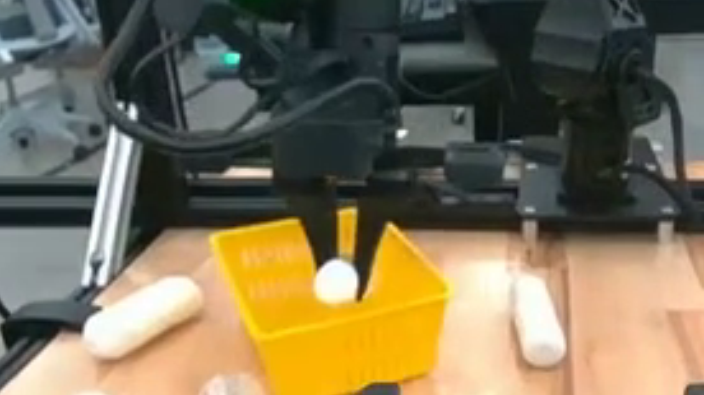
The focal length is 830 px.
### Estimate how far from the lens the tray at (396, 327) is. Report lengths in centimeters.
Roughly 45.8 cm.

### What distance is the spot at (24, 121) from the camera at, in centimeters?
The spot at (24, 121) sits about 389.1 cm away.

### Checking: how far is the spot at (85, 225) from the tray at (396, 327), in centimeters?
roughly 39.6 cm

### How far does the camera sit from the spot at (294, 62), in centimeters?
It's roughly 44.2 cm from the lens.

### How far off is the spot at (381, 141) from whoever took this picture, in centimeters?
It's roughly 42.5 cm from the lens.

### How far is the spot at (85, 225) beyond the spot at (391, 350) as seen from the camera, in centimeters?
By about 29.4 cm.

### Along the viewing direction, how far away is the spot at (36, 243), in centimeters?
Its depth is about 80.1 cm.

### How far is the spot at (70, 141) from where the picture was taken, in centimeters?
About 399.5 cm from the camera.

